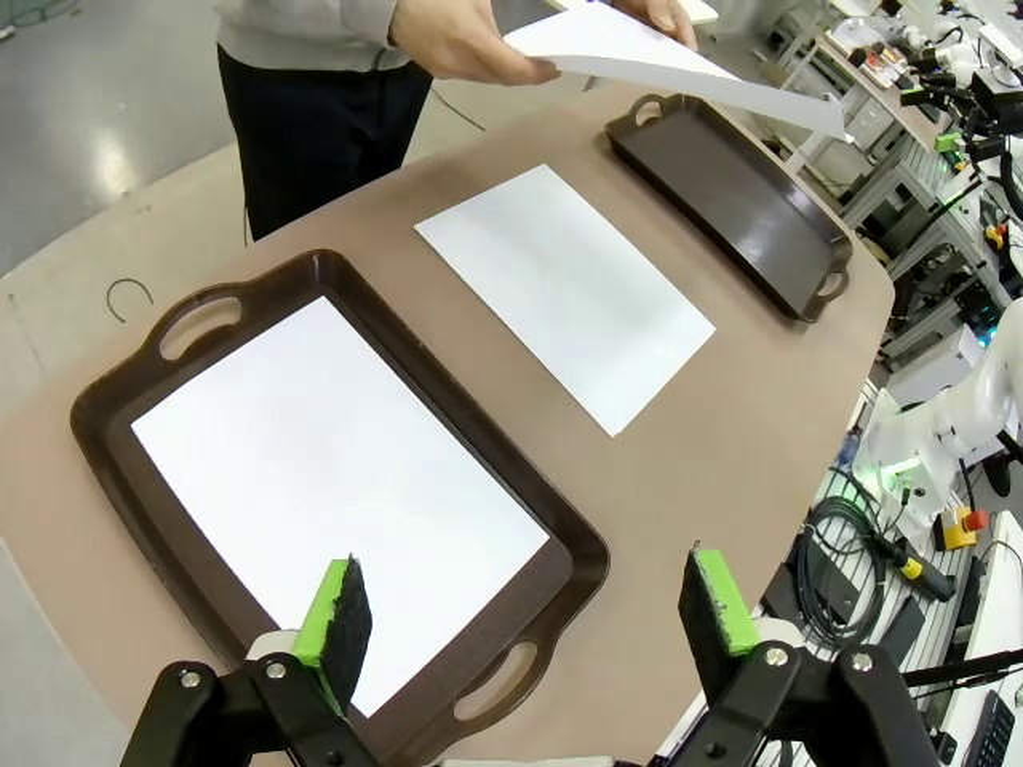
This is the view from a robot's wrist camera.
**Length of the sheet @ (573, 288)? I need it in cm. Leave out the unit.**
29.3

**Find the depth of the tray @ (417, 726). I need it in cm. Leave out the unit.**
37.5

